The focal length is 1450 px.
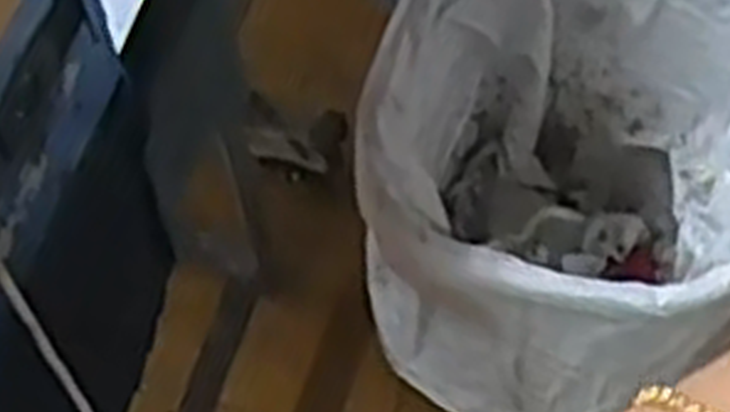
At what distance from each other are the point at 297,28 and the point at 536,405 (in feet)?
1.537

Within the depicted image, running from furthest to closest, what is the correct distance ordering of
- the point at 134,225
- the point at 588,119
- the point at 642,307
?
the point at 588,119
the point at 642,307
the point at 134,225

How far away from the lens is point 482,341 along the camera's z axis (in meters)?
1.214

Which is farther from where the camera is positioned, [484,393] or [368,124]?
[484,393]

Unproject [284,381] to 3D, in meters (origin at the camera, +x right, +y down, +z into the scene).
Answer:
(-0.077, 0.168, 1.387)

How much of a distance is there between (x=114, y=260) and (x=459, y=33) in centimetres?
48.8

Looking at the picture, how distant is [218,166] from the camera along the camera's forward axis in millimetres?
1390

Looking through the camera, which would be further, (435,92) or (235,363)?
(235,363)

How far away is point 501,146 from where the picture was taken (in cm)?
139.2

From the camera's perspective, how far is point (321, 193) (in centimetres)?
148.5

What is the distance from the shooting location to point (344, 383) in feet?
4.561

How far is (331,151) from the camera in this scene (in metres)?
1.427

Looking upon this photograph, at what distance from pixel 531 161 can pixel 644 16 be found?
0.688ft

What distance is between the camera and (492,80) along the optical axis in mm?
1339

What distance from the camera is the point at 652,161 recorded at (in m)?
1.372

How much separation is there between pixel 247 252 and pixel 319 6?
29.6cm

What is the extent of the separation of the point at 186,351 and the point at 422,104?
366 millimetres

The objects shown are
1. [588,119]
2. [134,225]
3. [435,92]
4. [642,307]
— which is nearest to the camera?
[134,225]

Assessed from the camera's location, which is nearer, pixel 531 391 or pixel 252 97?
pixel 531 391

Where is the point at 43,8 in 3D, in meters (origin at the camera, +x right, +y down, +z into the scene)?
(-0.122, -0.075, 0.554)

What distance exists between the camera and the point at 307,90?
1.461 m

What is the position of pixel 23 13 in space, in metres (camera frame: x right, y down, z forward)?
(-0.127, -0.071, 0.542)

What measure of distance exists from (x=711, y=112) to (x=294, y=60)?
41.9 cm
